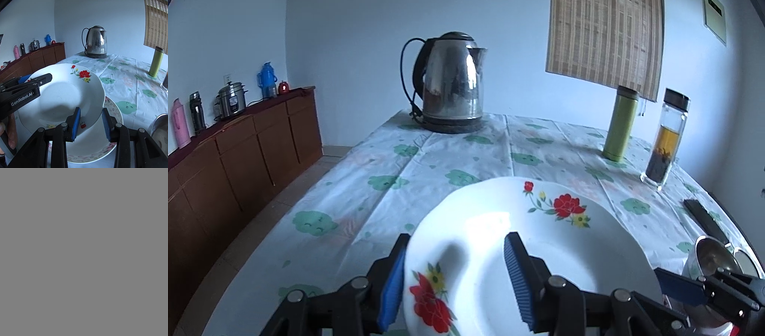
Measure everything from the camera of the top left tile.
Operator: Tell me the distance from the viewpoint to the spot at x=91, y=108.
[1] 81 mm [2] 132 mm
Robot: 2
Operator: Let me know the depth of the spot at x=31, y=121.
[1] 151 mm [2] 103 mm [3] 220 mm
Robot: 2
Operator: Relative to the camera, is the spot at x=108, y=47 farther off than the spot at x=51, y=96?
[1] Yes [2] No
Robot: 1
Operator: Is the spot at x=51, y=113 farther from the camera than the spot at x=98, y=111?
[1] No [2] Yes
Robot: 2
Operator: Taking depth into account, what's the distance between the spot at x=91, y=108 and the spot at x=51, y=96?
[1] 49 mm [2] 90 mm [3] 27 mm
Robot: 2
